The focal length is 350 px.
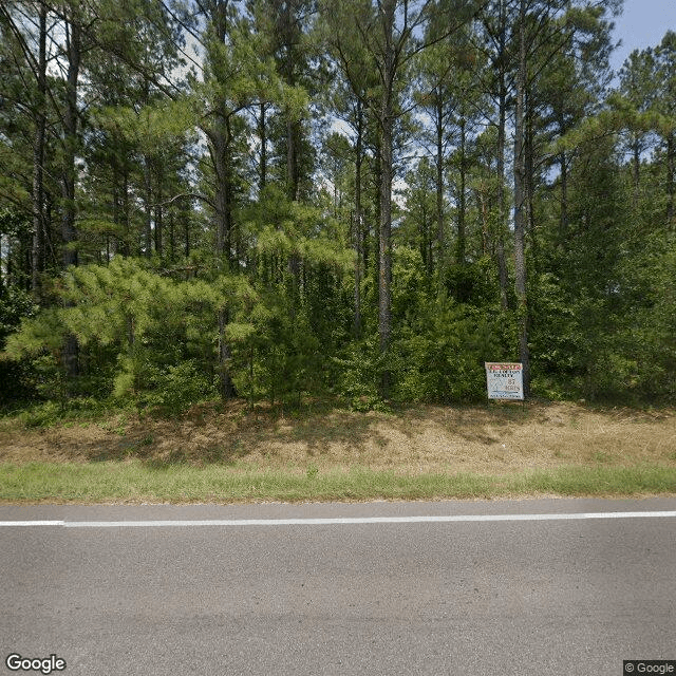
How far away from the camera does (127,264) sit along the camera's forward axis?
282 inches

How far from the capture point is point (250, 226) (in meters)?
7.31

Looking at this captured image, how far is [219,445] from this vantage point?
7.35 m

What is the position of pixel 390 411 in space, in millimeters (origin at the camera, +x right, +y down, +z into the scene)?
(1337, 1878, 8938)

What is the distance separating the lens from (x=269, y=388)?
8.82 meters

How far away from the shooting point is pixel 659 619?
252 centimetres

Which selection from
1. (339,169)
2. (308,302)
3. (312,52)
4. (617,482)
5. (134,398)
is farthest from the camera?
(339,169)

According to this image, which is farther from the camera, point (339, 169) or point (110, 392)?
point (339, 169)

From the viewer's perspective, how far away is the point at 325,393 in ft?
33.1

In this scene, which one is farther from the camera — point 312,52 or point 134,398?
point 312,52

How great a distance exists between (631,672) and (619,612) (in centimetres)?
53

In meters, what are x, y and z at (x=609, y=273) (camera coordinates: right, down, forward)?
(10.19, -2.43, 13.09)

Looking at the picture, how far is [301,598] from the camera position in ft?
9.16

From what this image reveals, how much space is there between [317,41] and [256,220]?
614 centimetres

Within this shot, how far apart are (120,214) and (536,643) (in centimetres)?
1193

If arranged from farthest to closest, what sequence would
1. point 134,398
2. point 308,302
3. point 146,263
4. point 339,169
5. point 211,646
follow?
point 339,169 > point 308,302 > point 134,398 > point 146,263 > point 211,646

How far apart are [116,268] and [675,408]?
13795mm

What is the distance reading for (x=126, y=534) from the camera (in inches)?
147

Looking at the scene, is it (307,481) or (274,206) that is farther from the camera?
(274,206)

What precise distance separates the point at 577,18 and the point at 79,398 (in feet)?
58.1

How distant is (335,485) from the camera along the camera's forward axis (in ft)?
16.2

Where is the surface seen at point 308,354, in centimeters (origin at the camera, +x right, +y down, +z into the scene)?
(-76, 43, 913)

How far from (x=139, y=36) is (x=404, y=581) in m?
11.5
